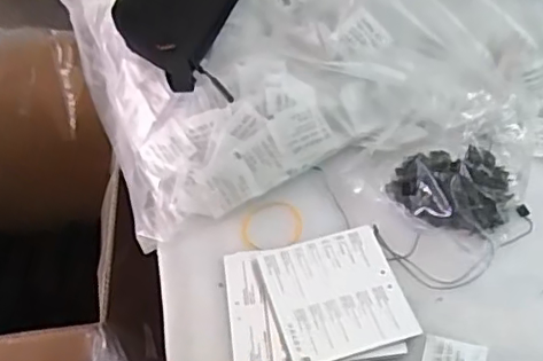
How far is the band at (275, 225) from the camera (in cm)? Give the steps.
Edge pixels: (240, 225), (303, 225)
Actual span ~ 4.9 cm
Span in pixels = 303 - 240 = 63 px
Focal length ~ 680 px
Distance from the camera = focal length * actual span / span in pixels = 680 * 4.9 / 63 = 52.9 cm
